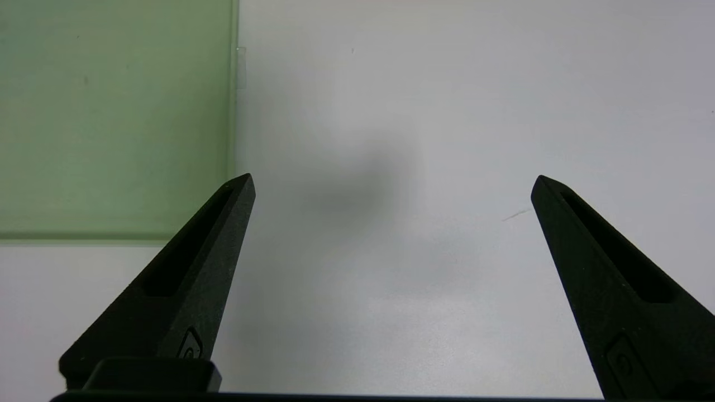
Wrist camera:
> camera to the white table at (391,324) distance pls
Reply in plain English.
In this image, the depth of the white table at (391,324) is roughly 24.9 centimeters.
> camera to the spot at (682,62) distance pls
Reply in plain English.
In this image, the depth of the spot at (682,62) is roughly 26.9 centimeters.
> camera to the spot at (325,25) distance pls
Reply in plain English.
In this image, the depth of the spot at (325,25) is roughly 26.3 centimeters.
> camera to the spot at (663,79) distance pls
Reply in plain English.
In this image, the depth of the spot at (663,79) is roughly 26.7 centimeters.
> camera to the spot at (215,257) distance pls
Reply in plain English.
In this image, the depth of the spot at (215,257) is roughly 8.7 centimeters.
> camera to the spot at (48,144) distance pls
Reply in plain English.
In this image, the depth of the spot at (48,144) is roughly 25.0 centimeters.
